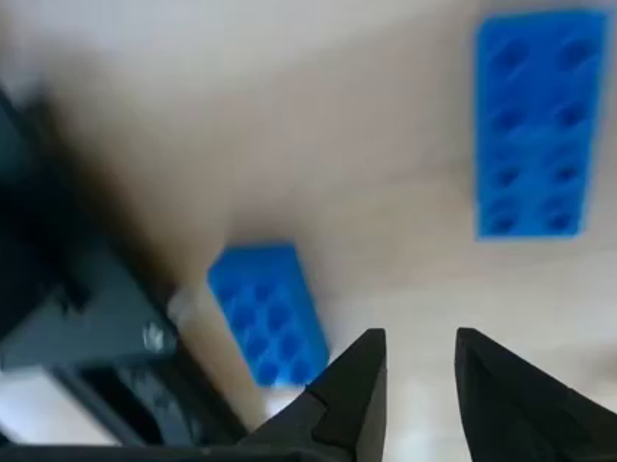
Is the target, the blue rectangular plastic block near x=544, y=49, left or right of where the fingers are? right
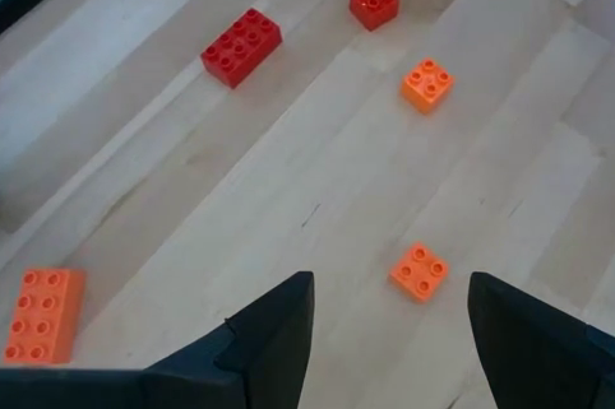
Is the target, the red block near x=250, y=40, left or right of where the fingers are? left
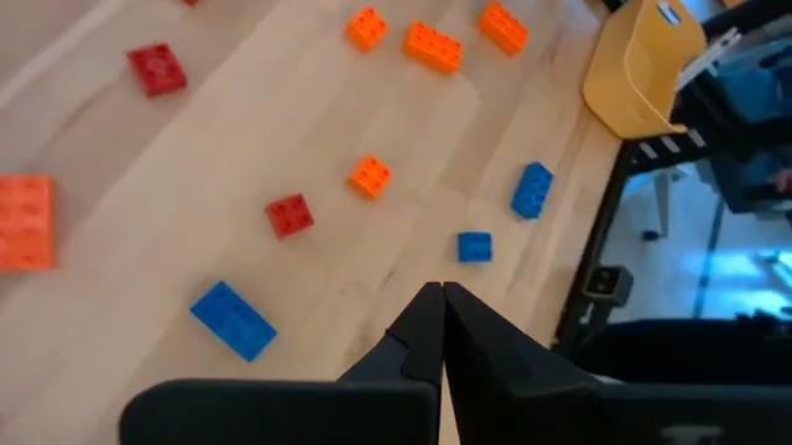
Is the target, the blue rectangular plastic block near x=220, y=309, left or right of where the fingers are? left
